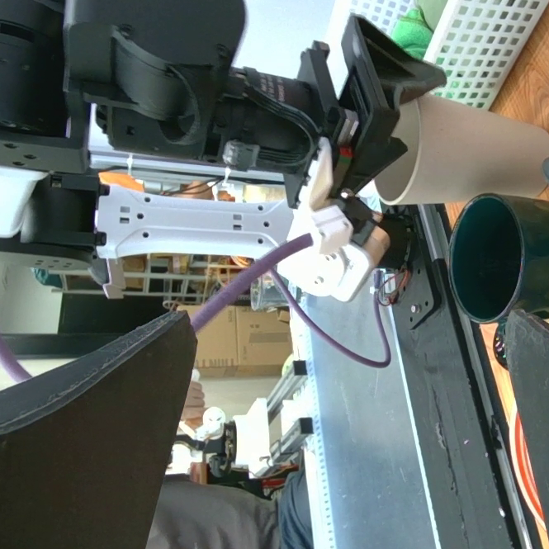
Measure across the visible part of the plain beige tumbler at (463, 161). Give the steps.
Actual span ≈ 7.1 cm
Edge pixels: (463, 104), (463, 201)
Span in the image = 201 - 104 = 97 px
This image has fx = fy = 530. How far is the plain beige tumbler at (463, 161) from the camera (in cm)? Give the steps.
Depth = focal length * actual span / span in the image = 530 * 7.1 / 97 = 38.8 cm
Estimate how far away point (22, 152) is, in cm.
26.2
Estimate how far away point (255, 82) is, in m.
0.295
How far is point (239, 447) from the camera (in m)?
1.264
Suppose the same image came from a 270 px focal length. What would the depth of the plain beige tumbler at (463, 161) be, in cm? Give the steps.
Depth = focal length * actual span / span in the image = 270 * 7.1 / 97 = 19.8 cm
